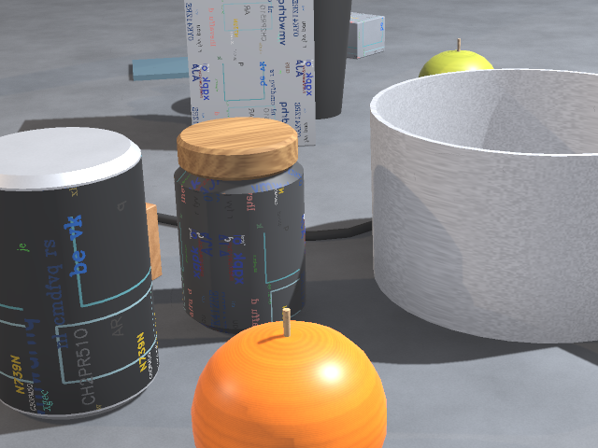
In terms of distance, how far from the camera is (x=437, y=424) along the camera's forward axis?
409mm

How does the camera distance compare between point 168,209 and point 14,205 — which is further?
point 168,209

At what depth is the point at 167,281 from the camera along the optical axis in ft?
1.786

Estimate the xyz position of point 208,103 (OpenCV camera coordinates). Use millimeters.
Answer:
(-69, -92, 751)

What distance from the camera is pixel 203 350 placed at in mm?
471

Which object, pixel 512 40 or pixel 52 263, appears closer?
pixel 52 263

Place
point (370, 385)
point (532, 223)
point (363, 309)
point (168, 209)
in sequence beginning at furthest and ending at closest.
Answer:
1. point (168, 209)
2. point (363, 309)
3. point (532, 223)
4. point (370, 385)

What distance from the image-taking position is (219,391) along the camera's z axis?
1.100ft

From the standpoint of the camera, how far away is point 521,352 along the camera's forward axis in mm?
463

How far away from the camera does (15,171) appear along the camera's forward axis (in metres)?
0.382

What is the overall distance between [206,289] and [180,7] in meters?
0.989

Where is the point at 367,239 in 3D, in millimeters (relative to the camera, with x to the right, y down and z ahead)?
(42, 9, 594)

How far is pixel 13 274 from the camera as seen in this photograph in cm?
39.0

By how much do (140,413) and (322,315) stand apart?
0.119m

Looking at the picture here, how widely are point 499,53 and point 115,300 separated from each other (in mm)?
757

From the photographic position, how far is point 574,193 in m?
0.440

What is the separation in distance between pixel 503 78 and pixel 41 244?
31.8 centimetres
